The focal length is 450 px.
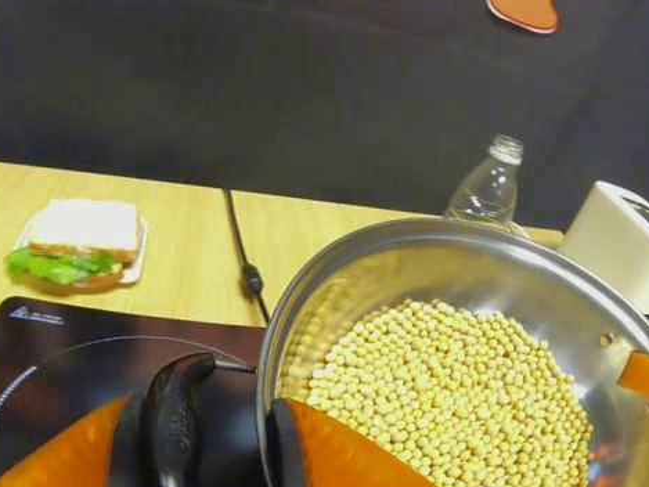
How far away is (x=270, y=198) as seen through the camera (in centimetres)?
63.4

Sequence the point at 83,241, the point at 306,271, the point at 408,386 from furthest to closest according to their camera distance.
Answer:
the point at 83,241 > the point at 408,386 > the point at 306,271

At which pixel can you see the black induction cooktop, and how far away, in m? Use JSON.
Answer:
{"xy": [50, 365], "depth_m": 0.241}

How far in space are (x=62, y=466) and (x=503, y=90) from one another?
78.7cm

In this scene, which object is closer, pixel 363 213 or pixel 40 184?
pixel 40 184

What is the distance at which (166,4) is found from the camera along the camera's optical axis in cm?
48.7

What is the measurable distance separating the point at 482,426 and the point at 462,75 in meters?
0.62

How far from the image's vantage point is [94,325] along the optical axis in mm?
286

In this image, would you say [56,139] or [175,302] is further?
[56,139]

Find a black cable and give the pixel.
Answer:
[252, 281]

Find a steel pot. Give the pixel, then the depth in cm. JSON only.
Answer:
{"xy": [569, 310], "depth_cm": 24.4}

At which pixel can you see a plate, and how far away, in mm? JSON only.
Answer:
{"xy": [134, 266], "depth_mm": 412}

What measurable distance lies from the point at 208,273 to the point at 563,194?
2.542 ft

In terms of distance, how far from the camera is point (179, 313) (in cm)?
39.2

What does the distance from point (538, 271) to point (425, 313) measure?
7.6 cm

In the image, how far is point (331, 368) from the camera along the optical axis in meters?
0.21

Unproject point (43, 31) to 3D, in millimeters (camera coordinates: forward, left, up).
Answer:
(465, 381, 345)

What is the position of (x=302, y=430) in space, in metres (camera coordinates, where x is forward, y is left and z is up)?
(0.117, 0.003, -0.061)

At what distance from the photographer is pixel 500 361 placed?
0.24 meters

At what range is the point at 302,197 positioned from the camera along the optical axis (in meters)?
0.73

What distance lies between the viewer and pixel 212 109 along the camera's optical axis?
602 millimetres
